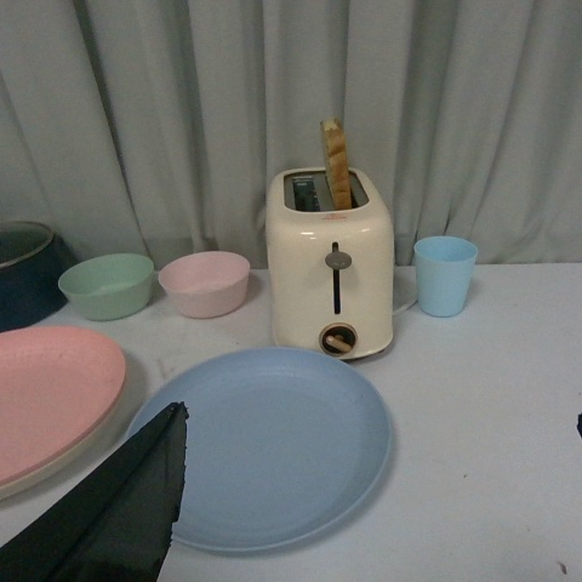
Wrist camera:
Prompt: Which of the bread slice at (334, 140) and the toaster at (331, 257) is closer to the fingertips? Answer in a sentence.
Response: The toaster is nearer.

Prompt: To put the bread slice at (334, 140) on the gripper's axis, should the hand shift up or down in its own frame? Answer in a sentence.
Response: It's down in the gripper's frame.

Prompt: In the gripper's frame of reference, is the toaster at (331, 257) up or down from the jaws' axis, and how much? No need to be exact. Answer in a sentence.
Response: Move 123 millimeters down.

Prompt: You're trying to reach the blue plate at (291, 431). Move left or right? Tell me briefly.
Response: Confirmed: left.

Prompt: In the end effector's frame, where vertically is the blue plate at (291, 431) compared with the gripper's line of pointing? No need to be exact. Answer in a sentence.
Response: Moving 257 millimeters down aligns it.

